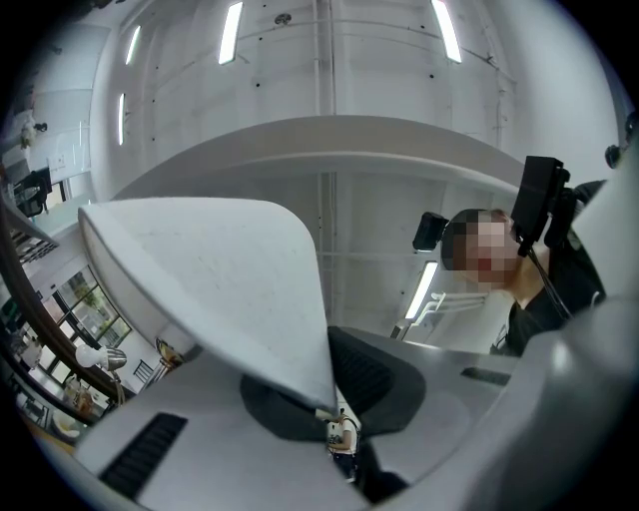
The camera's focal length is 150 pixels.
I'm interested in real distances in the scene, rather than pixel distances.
Prompt: Quick check: how far is the point at x=444, y=311 from the point at x=380, y=214?
Response: 1.97 m.

Prompt: From this vantage point, how far off is the point at x=380, y=214?
Response: 2.07 m.

Prompt: Is distance camera to the point at x=453, y=330 smaller than 1.1 m? Answer yes or no.
Response: No.

